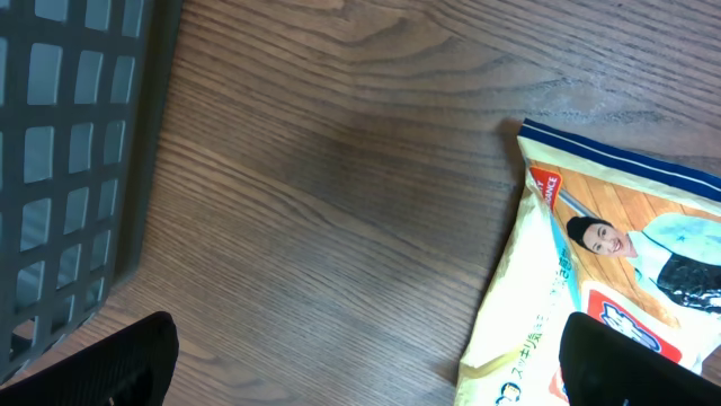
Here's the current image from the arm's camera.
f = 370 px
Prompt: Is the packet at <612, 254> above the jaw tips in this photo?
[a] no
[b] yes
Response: b

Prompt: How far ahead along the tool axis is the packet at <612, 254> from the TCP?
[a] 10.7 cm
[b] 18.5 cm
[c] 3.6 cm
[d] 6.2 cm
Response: a

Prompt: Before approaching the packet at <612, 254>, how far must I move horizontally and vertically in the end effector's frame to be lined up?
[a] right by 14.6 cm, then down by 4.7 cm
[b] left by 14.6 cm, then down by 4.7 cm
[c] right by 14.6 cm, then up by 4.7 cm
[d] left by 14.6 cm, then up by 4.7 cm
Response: a

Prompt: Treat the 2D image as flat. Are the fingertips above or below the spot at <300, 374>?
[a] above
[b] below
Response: a

